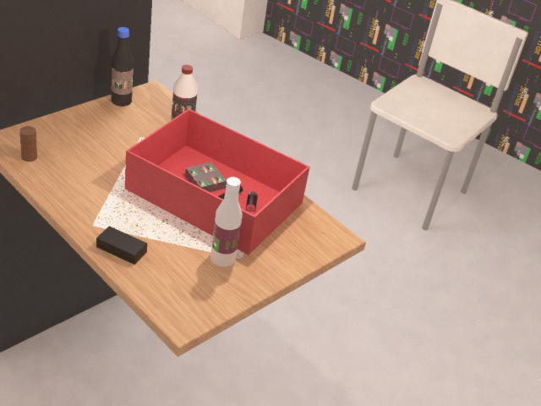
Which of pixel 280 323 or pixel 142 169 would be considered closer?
pixel 142 169

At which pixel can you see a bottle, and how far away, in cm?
(227,226), 183.7 cm

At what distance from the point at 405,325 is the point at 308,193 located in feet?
2.743

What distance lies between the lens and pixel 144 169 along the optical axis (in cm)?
200.9

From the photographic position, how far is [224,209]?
1823 mm

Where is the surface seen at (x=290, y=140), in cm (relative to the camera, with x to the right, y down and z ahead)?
(9.8, -30.6, 402.7)

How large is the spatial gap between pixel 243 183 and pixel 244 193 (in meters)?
0.043

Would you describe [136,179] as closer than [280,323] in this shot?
Yes

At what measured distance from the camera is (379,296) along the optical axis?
10.718ft

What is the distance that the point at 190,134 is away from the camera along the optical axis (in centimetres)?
223.1

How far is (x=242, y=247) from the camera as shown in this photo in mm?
1957

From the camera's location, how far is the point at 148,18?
242.2 centimetres

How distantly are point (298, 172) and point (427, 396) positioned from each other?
1220 millimetres

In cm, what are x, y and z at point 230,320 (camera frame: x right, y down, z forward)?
(-8.8, 25.9, 179.7)

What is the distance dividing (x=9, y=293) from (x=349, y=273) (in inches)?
53.38

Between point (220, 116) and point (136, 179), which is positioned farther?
point (220, 116)

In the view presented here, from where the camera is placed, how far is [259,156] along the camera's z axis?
213.7cm

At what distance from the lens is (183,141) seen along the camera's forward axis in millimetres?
2238
